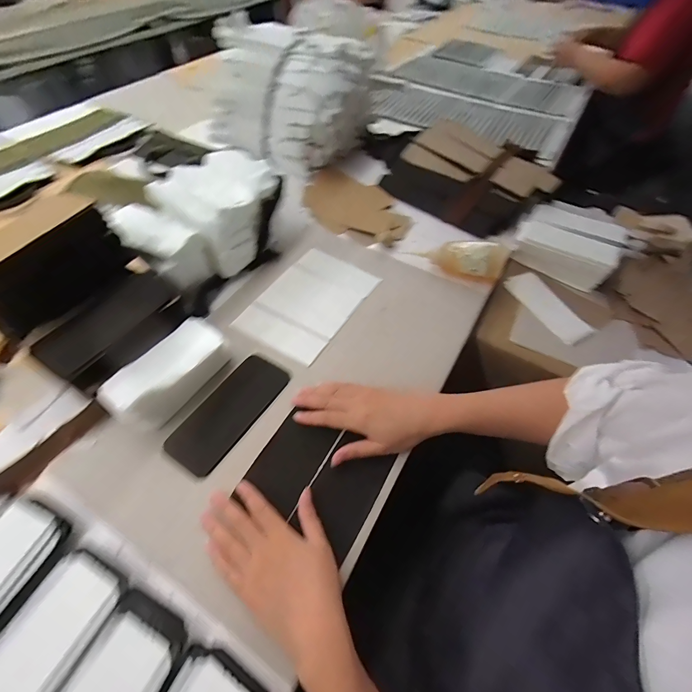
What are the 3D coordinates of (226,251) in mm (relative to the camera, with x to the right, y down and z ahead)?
(-190, -150, 548)

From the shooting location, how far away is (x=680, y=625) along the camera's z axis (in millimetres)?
185

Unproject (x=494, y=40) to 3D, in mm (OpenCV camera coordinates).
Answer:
(594, -1220, 1380)

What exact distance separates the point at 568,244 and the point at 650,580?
0.520m

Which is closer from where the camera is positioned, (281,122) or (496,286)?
(496,286)

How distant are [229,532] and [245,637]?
0.091m

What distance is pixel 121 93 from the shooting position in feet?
3.356

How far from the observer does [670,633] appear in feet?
0.614

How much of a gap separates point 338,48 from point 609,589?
852 mm

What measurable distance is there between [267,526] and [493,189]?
25.98 inches

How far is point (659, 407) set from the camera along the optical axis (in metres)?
0.272

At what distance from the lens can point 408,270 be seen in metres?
0.604

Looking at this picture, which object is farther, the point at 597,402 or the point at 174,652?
the point at 597,402

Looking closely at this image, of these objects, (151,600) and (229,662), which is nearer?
(229,662)

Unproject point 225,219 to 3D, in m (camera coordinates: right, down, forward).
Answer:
(-0.180, -0.189, 0.514)

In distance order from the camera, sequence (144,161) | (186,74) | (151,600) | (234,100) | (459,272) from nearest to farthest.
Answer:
(151,600)
(459,272)
(234,100)
(144,161)
(186,74)

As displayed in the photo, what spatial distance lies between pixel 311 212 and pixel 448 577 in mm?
649

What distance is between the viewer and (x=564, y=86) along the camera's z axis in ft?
3.651

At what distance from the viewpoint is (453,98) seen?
104.4cm

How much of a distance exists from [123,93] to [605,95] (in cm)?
145.9

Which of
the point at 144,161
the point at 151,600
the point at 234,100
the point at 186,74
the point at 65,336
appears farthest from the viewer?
the point at 186,74

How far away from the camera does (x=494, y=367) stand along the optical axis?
539 millimetres

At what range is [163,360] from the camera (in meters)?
0.447
